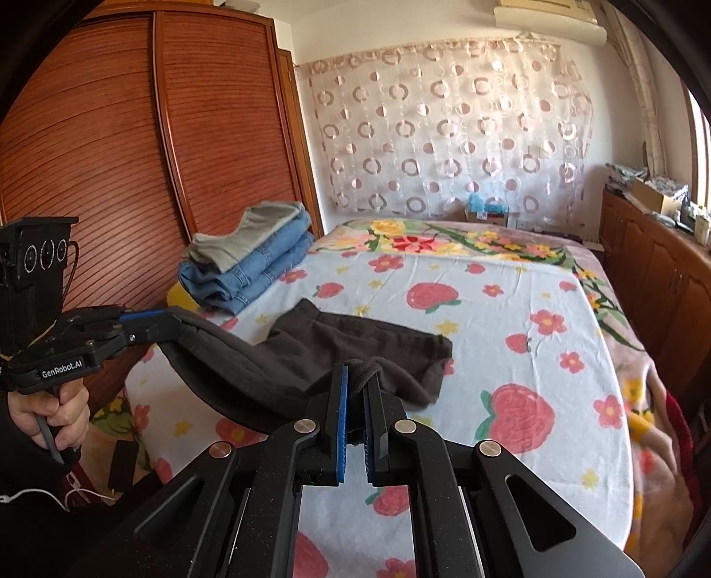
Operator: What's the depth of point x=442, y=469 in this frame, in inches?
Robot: 2.4 in
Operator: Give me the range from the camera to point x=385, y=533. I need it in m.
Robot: 0.146 m
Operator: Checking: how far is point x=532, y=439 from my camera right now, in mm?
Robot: 177 mm
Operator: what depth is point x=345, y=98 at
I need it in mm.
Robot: 1827 mm
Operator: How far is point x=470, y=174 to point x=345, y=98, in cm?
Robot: 114.9 cm
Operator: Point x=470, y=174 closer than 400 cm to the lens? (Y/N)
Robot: Y
